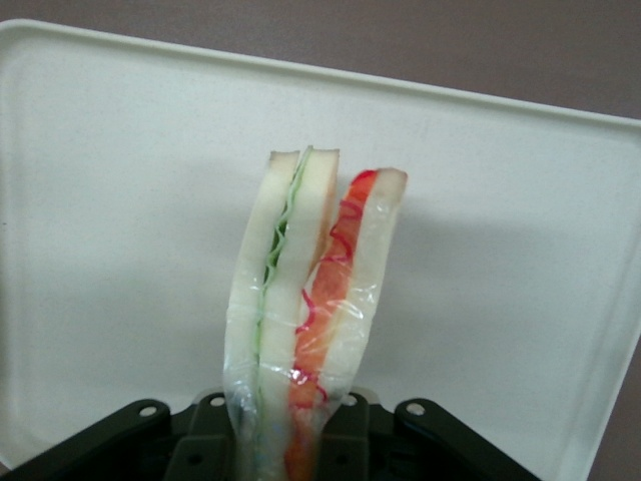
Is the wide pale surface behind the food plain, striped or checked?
Plain
depth of point x=122, y=158 relative to point x=398, y=445, how much more
10.5cm
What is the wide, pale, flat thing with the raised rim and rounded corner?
A white tray
What's the distance from my viewpoint to point x=474, y=117?
21.0cm
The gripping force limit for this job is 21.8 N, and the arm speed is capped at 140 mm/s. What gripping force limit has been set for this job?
The gripping force limit is 21.8 N.
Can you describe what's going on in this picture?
A black gripper at the bottom of the view is around a sandwich in clear wrapping, which has white bread with green and orange-red fillings. Behind it is a pale tray with a raised rim, resting on a brownish surface.
which is deeper the spot at x=309, y=311 or point x=504, y=301
Point x=504, y=301
